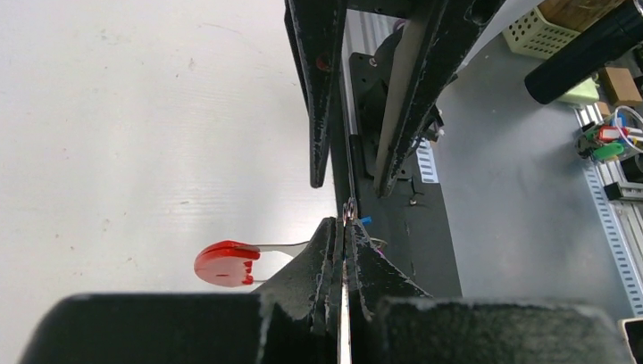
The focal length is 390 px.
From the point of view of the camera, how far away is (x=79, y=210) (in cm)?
37.1

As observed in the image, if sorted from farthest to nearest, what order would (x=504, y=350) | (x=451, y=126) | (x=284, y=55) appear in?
(x=451, y=126)
(x=284, y=55)
(x=504, y=350)

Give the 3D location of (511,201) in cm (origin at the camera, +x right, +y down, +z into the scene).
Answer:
(29.1, 2.9, 57.4)

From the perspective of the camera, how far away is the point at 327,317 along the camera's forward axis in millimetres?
63

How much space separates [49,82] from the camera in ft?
1.33

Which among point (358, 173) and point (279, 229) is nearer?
point (279, 229)

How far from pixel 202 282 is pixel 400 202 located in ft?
0.84

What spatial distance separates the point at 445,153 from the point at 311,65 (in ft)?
1.56

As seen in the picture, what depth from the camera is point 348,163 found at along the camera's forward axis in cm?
49.7

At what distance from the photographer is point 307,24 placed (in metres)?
0.12

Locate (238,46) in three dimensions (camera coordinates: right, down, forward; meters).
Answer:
(-0.105, -0.174, 0.504)

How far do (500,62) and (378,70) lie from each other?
31.1cm

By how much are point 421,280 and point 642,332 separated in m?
0.40

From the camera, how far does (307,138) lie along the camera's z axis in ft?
1.60

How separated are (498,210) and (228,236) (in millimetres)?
389

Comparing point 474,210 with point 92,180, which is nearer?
point 92,180

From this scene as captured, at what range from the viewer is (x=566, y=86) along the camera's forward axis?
0.66 m

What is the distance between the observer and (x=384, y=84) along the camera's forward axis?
1.673ft

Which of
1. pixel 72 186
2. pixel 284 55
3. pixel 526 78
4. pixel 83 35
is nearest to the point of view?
pixel 72 186

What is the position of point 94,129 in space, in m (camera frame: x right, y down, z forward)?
(-0.228, -0.053, 0.403)

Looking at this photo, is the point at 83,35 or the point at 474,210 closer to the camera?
the point at 83,35

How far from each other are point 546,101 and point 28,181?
2.558ft

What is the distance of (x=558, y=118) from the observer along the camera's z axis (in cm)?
70.3
